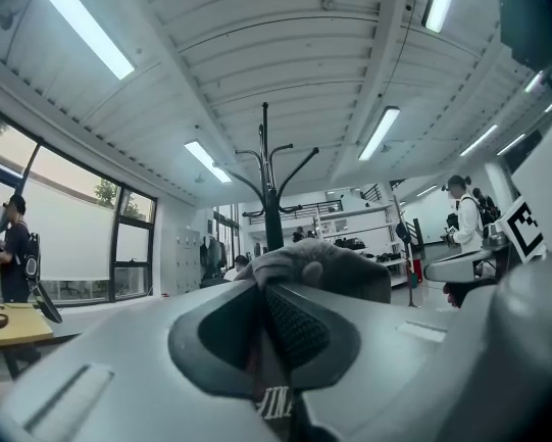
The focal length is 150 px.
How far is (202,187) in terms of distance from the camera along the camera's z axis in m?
3.446

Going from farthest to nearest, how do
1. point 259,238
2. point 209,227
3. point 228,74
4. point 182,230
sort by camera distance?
1. point 259,238
2. point 209,227
3. point 182,230
4. point 228,74

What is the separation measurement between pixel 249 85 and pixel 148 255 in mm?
3579

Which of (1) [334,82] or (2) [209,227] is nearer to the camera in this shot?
(1) [334,82]

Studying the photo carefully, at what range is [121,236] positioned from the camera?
6.713ft

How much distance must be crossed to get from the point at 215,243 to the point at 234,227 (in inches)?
51.09

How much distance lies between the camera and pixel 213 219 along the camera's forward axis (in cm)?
491.9

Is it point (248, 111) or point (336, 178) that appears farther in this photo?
point (336, 178)

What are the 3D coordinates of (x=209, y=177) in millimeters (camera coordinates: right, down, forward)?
(-1421, -937, 3021)

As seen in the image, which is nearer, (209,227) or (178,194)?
(178,194)

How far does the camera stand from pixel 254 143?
7.296ft

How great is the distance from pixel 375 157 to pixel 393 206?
125.8 centimetres

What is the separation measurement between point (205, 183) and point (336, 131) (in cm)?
290.3

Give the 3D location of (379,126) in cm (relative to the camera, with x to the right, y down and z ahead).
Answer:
(135.7, -117.6, 158.7)

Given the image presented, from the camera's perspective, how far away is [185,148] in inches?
79.46

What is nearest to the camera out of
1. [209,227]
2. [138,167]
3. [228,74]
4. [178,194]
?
[228,74]

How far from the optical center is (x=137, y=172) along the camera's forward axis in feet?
6.764

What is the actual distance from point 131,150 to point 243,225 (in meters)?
4.579

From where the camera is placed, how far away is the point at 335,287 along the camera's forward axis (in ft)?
0.412

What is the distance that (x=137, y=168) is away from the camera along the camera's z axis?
205.1cm

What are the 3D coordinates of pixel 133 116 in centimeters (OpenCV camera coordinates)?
(-176.0, -127.5, 117.7)

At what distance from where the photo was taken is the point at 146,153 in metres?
1.887

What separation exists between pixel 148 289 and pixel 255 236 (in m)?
4.142
